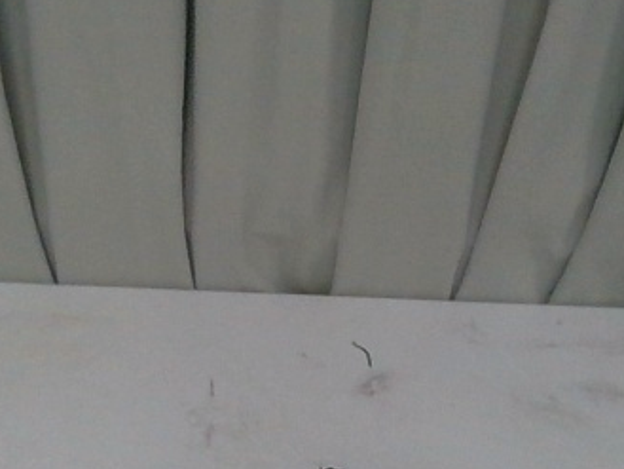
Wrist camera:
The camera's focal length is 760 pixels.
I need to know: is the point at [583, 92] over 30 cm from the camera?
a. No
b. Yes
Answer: b.
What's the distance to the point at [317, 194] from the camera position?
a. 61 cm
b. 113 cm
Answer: a.
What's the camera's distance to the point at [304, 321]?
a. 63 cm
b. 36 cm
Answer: a.
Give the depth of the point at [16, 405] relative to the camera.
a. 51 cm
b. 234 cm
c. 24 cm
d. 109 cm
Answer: a.
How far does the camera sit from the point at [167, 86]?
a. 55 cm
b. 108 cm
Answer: a.
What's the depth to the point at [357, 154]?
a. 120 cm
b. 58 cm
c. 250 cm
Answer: b.
